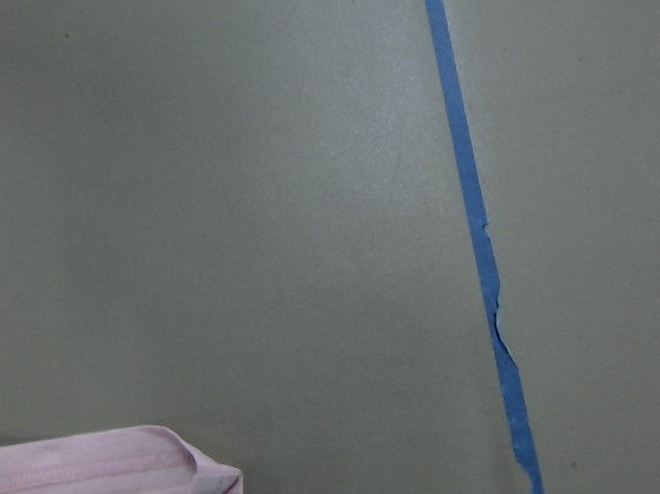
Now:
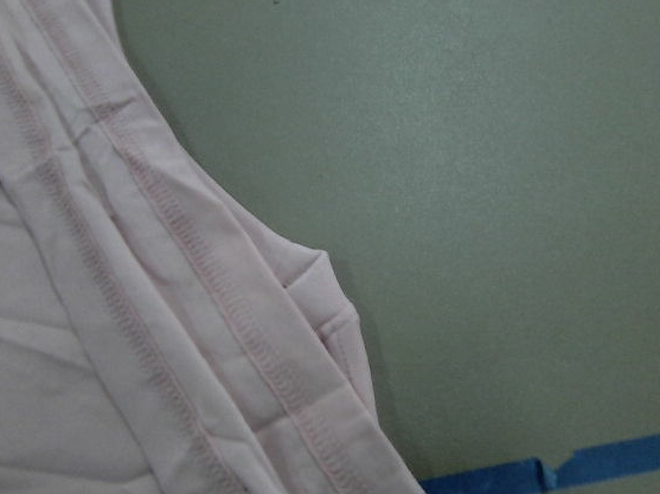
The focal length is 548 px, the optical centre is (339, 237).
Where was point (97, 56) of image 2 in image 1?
out of view
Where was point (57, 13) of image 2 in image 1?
out of view
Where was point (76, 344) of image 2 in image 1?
out of view
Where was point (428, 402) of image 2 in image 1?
out of view
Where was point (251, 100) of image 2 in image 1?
out of view
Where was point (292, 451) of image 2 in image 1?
out of view
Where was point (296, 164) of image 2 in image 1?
out of view
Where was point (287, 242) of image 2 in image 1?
out of view
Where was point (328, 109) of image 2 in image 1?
out of view
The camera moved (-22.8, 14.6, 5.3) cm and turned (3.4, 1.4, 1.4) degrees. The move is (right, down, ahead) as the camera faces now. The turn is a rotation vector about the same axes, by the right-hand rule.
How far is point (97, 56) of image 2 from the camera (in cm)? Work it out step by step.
In image 1: out of view, so can't triangulate
Depth by eye ≈ 20.9 cm
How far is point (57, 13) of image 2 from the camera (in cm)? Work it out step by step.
In image 1: out of view, so can't triangulate
Depth by eye ≈ 21.5 cm
